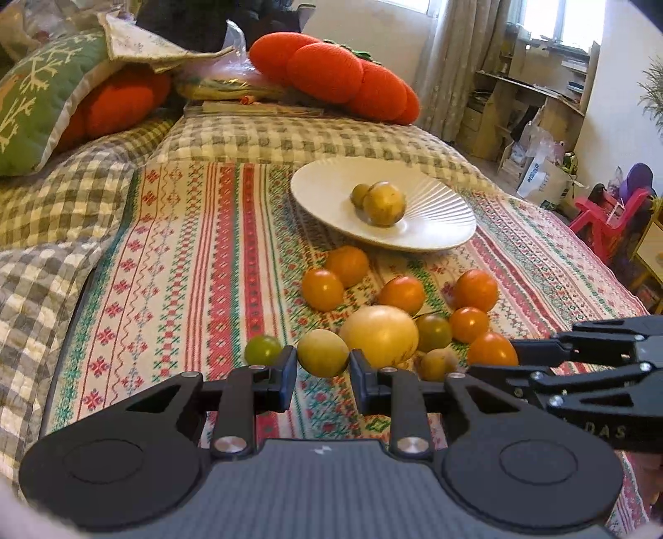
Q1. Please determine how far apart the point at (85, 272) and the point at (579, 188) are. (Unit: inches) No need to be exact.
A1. ~82 inches

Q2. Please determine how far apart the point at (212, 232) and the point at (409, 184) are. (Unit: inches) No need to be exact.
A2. ~10 inches

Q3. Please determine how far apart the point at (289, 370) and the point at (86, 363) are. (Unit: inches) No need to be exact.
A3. ~7 inches

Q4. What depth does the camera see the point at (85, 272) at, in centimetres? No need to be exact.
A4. ~21 centimetres

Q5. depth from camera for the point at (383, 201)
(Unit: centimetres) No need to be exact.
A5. ~33 centimetres

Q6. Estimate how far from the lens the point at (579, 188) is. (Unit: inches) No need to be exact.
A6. ~50 inches

